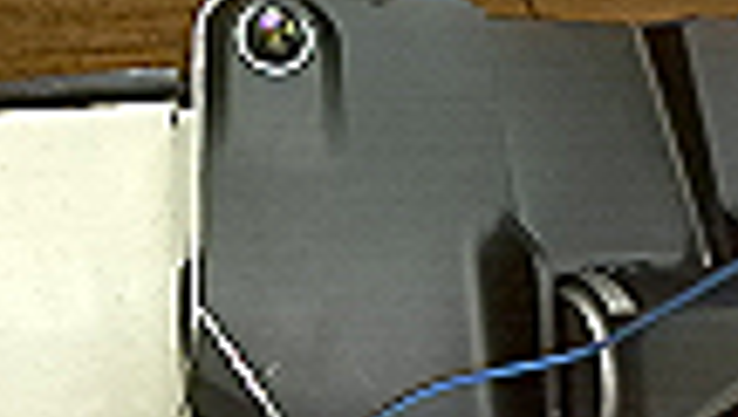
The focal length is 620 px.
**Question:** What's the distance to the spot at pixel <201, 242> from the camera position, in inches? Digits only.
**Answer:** 16.5

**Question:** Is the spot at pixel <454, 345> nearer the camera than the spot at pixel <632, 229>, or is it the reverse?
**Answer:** spot at pixel <454, 345>

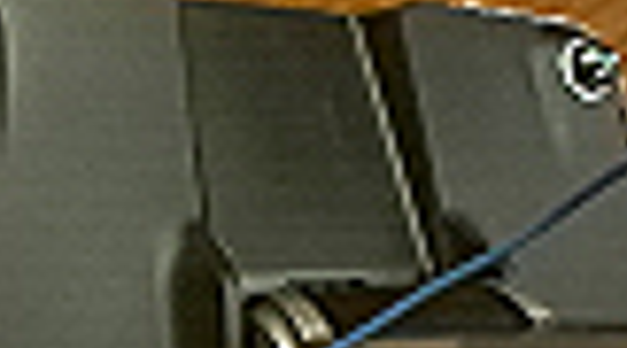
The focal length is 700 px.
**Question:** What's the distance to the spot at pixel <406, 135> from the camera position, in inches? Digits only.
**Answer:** 22.7

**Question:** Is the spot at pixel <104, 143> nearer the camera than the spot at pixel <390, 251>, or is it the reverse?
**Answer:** spot at pixel <104, 143>

